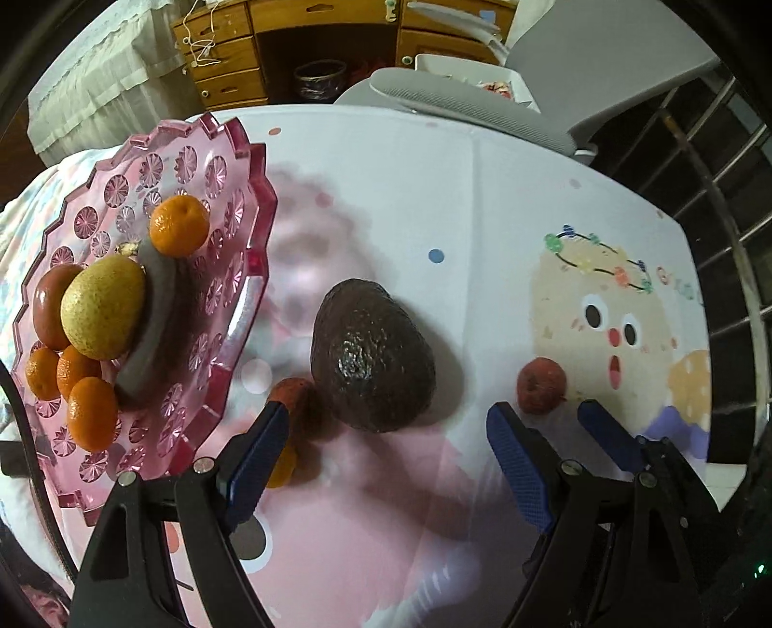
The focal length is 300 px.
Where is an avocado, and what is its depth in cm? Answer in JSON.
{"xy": [372, 355], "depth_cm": 12.1}
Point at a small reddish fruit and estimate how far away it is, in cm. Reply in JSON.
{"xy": [296, 392], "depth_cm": 14.1}
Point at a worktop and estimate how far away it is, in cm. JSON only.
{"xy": [386, 183], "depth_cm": 20.7}
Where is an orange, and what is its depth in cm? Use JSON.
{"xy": [285, 466], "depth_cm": 13.4}
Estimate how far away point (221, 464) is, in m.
0.073
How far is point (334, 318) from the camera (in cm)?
13.1
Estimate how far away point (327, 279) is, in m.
0.183
